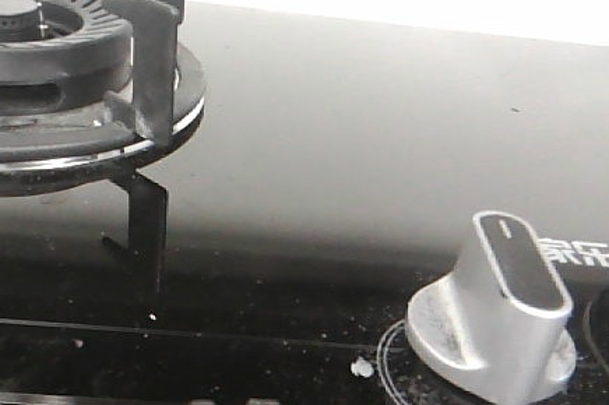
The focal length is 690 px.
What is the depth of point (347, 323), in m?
0.206
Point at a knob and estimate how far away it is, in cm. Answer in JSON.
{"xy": [483, 326], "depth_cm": 16.7}
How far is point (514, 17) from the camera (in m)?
0.570
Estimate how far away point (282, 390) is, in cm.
18.1
